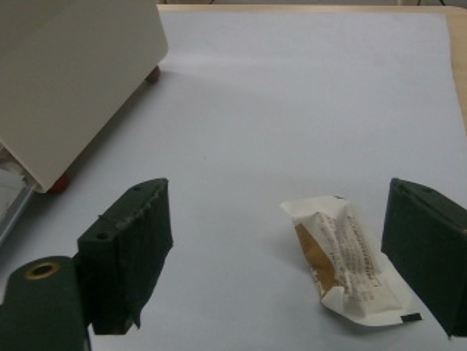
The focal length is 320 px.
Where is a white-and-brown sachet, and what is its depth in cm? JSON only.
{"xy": [346, 259], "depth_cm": 14.0}
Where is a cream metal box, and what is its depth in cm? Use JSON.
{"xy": [48, 81], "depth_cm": 16.6}
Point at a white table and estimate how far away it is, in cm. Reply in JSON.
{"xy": [304, 110], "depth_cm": 23.0}
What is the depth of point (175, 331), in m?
0.140
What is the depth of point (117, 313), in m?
0.070
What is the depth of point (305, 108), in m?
0.230
